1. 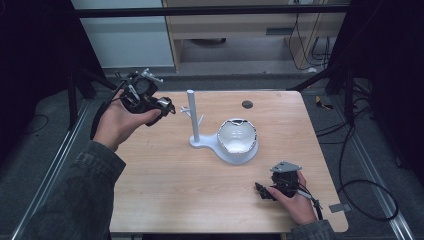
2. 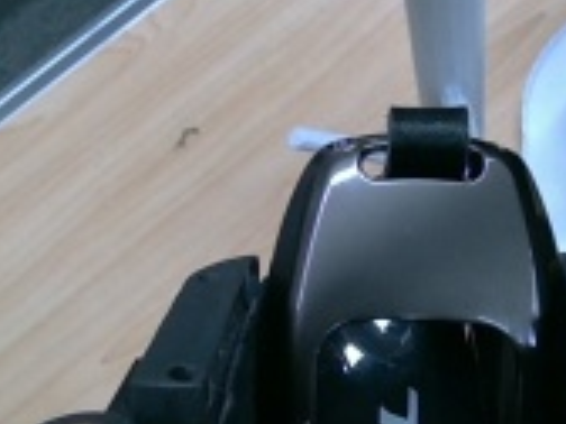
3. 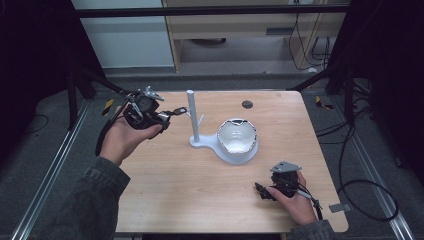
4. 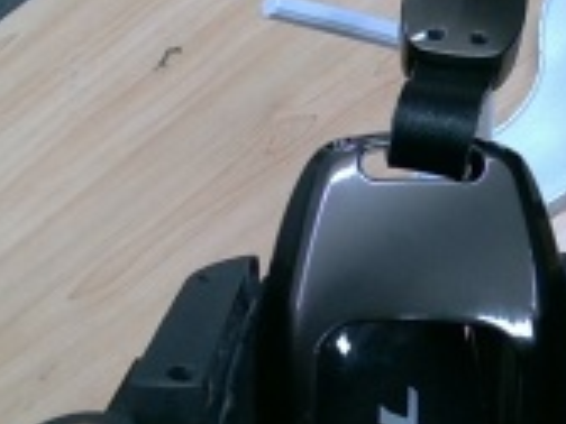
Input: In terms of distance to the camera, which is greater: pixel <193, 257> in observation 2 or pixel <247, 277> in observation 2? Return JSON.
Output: {"result": "pixel <193, 257> in observation 2"}
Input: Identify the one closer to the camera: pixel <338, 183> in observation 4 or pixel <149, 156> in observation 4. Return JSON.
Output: {"result": "pixel <338, 183> in observation 4"}
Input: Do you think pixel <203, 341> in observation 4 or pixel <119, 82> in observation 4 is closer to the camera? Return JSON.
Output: {"result": "pixel <203, 341> in observation 4"}
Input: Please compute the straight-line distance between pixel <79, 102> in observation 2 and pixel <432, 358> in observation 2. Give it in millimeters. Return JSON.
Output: {"result_mm": 433}
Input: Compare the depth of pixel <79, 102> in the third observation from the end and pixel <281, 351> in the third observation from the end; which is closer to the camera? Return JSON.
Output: {"result": "pixel <281, 351> in the third observation from the end"}
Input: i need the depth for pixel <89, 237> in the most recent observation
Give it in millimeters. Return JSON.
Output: {"result_mm": 386}
